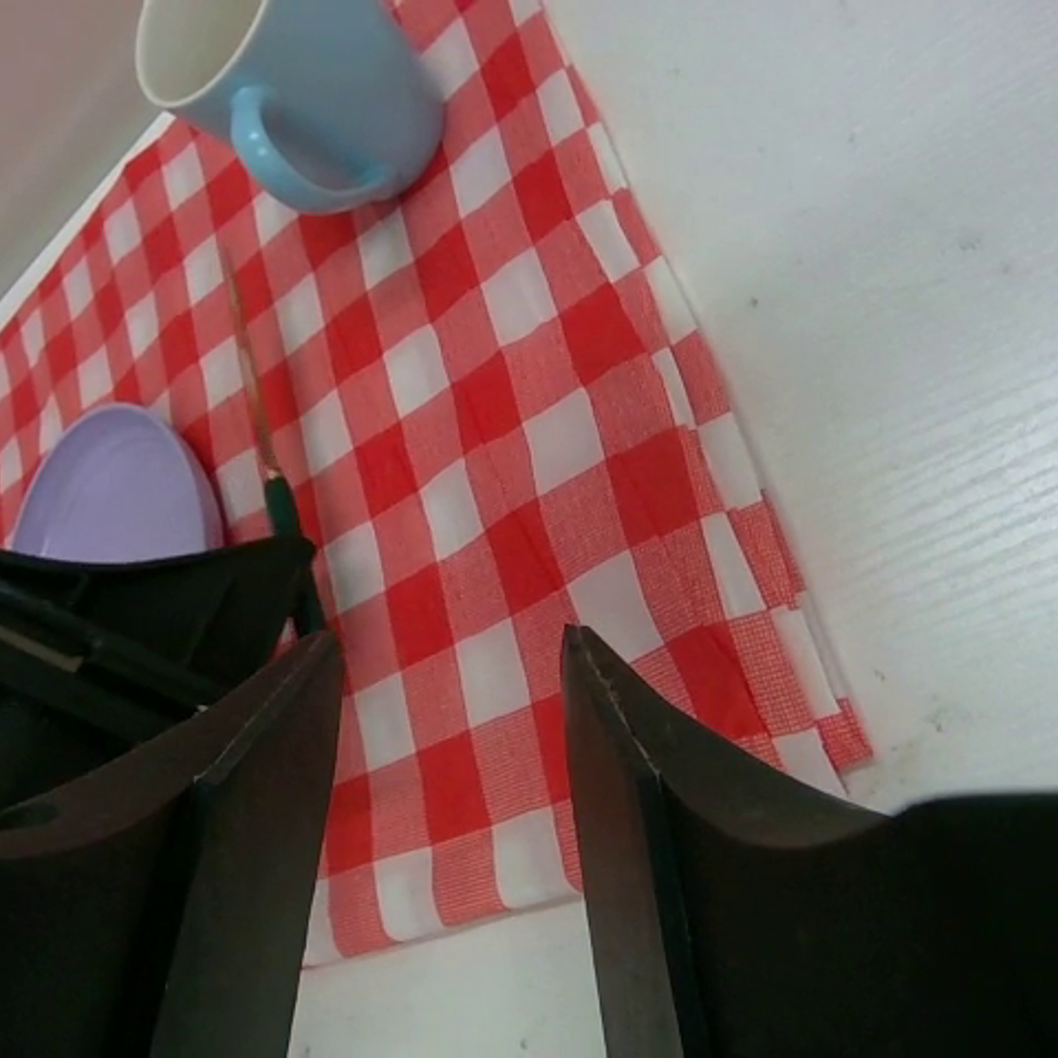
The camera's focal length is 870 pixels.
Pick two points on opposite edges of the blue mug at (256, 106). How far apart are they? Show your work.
Real span: about 11.4 cm
Opposite edges: (157, 106), (441, 106)
Span in pixels = 441 - 157 = 284 px
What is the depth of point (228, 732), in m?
0.097
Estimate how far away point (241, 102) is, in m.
0.293
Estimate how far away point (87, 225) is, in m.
0.527
